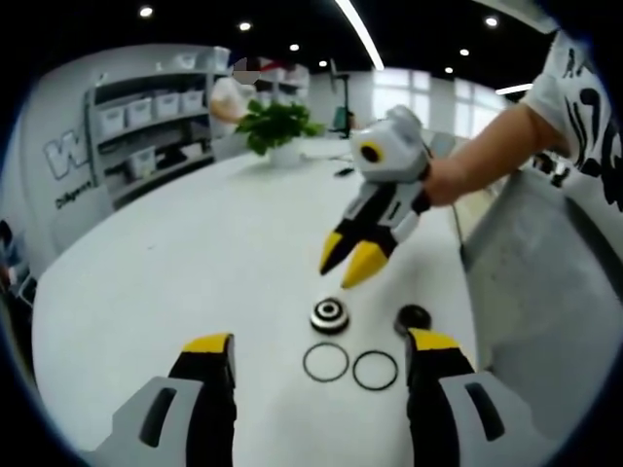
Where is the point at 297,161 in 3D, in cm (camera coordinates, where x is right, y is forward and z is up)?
(-8.2, 84.1, 33.3)

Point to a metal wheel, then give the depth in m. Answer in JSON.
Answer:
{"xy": [330, 315], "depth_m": 0.202}

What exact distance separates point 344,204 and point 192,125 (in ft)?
8.937

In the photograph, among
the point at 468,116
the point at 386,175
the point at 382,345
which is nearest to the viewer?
the point at 382,345

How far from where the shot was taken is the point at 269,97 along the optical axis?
2810 mm

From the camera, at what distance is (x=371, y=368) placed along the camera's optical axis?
16.5cm

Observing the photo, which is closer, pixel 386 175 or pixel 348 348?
pixel 348 348

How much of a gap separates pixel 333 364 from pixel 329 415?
0.054 metres

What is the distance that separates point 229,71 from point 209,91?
48.5 centimetres

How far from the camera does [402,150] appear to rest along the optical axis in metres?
0.182

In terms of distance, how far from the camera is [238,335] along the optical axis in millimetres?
200

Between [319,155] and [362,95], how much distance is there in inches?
151.00

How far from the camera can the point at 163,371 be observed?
0.144m

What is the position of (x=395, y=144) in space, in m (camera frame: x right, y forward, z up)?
(0.079, 0.181, 0.094)

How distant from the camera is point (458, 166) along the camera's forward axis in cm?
21.5

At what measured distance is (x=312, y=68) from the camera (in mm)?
3536

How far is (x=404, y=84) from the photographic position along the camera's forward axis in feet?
10.452

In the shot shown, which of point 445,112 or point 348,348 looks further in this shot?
point 445,112
